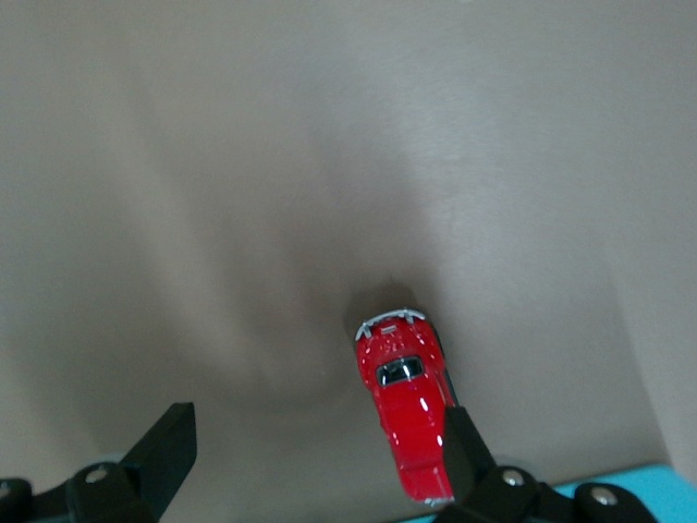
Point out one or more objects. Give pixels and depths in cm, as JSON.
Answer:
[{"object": "toy", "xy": [413, 412], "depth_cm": 20.2}, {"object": "box", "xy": [653, 484], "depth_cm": 22.1}]

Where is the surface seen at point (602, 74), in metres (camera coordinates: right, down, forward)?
(0.125, -0.094, 0.208)

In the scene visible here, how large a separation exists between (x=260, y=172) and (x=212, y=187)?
2.9cm

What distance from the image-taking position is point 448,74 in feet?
0.70

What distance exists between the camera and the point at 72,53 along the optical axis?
231 millimetres

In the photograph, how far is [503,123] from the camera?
216 mm

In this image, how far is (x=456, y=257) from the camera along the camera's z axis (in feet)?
0.75

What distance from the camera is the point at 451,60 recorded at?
213mm

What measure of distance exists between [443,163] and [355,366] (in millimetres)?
123

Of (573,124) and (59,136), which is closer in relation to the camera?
(573,124)

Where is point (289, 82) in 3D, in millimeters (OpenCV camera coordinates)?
(-33, -96, 223)

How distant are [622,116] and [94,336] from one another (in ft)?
1.06

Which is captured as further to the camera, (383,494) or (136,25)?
(383,494)

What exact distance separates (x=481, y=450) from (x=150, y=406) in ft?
0.72

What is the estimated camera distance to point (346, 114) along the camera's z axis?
8.76 inches

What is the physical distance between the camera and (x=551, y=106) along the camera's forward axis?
21.3 centimetres

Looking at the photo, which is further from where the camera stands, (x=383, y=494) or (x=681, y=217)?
(x=383, y=494)

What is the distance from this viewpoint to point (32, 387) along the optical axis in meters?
0.27
